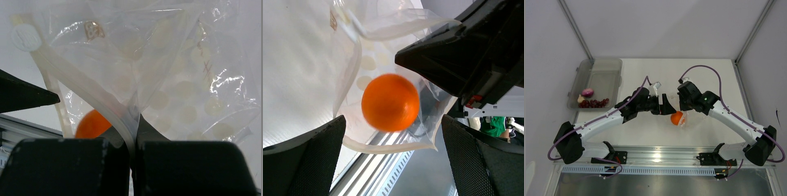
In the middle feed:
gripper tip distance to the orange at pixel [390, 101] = 19 mm
